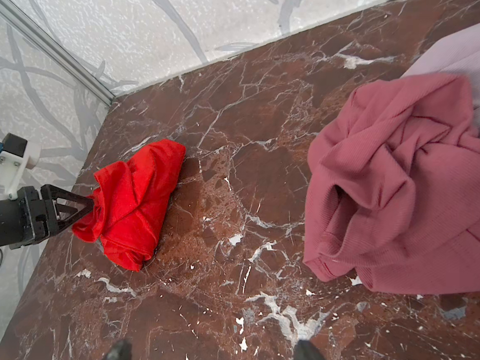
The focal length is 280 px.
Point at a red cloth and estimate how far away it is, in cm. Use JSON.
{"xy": [412, 216], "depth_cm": 22.7}
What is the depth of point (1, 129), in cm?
70.8
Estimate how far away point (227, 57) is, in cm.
60.9
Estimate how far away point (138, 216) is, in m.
0.451
